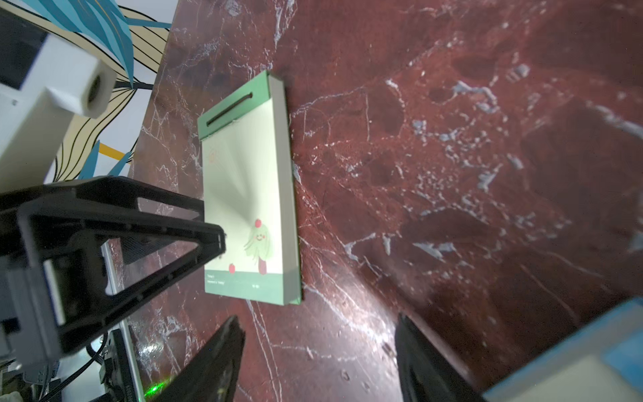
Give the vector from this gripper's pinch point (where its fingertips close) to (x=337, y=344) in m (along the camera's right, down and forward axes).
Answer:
(0.012, 0.029, 0.036)

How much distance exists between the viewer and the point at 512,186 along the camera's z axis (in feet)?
0.297

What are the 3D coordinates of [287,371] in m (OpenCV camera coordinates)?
(-0.019, 0.108, 0.151)

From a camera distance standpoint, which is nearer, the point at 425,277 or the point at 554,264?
the point at 554,264

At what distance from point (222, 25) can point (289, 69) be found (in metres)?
0.120

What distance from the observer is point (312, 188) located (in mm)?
148

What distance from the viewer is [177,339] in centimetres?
24.0

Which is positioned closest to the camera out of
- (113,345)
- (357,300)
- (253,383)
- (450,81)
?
(450,81)

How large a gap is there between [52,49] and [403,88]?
0.577ft

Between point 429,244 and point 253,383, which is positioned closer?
point 429,244

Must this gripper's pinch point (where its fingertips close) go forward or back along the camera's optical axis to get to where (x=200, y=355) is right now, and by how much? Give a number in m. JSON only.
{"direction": "back", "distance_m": 0.024}

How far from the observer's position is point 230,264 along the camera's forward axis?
6.70 inches

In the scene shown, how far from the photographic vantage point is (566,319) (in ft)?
0.261

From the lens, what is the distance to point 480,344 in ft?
0.305

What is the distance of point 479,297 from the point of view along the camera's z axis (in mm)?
94

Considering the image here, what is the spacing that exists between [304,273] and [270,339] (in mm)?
57

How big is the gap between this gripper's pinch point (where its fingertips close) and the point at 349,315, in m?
0.039

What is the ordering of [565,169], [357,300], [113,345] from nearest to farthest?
1. [565,169]
2. [357,300]
3. [113,345]

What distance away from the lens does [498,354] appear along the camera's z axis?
0.090 m

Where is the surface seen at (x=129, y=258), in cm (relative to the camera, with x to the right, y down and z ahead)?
(-15.6, 4.8, 18.9)

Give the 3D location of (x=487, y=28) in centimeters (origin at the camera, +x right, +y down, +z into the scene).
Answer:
(7.5, -6.9, 9.8)

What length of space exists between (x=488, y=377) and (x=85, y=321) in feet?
0.577

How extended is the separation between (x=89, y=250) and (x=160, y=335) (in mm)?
219

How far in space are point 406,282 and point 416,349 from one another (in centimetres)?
4.0

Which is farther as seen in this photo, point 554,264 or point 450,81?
point 450,81

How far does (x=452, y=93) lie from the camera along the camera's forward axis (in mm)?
105

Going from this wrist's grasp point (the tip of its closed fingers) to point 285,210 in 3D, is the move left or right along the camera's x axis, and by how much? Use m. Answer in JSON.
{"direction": "left", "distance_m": 0.020}
